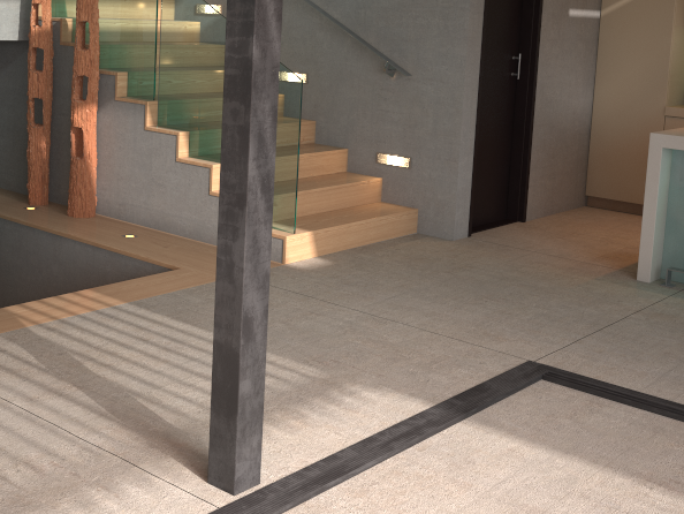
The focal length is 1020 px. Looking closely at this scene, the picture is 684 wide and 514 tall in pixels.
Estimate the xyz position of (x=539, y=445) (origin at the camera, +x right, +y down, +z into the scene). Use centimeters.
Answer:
(72, 68, 393)

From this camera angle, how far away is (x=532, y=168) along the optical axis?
7847 millimetres

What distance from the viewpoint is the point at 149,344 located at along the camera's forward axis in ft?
15.2

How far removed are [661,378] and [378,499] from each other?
5.95 ft

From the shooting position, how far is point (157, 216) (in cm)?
685

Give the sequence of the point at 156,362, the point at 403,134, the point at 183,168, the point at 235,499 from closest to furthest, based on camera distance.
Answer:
the point at 235,499 < the point at 156,362 < the point at 183,168 < the point at 403,134

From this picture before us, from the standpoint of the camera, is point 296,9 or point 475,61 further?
point 296,9

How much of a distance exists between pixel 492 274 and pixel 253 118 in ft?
11.4

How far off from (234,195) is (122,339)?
5.86 feet

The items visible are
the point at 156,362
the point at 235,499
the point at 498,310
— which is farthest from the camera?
the point at 498,310

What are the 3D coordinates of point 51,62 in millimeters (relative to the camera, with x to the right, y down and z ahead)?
(-2118, -1403, 7194)

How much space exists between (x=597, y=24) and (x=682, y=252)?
2.71m

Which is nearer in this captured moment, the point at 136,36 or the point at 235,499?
the point at 235,499

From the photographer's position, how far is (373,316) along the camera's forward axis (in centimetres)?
528

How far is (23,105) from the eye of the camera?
762 cm

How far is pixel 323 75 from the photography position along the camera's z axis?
7572 mm

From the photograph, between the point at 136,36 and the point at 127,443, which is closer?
the point at 127,443

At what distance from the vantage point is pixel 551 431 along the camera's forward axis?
4067mm

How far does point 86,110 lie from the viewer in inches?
272

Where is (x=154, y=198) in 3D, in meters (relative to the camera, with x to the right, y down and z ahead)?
(-1.27, -0.39, 6.83)

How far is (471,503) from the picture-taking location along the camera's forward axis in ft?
11.3

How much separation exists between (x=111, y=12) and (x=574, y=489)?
4.82 m

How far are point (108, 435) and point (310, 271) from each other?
2528mm
